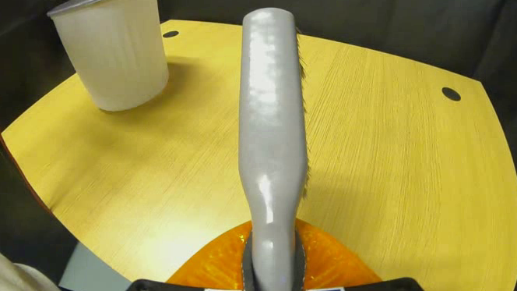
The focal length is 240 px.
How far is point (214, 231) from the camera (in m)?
0.197
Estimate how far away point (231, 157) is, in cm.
26.0
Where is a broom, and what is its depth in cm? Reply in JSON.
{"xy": [272, 122], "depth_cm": 11.3}
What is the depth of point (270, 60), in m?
0.122
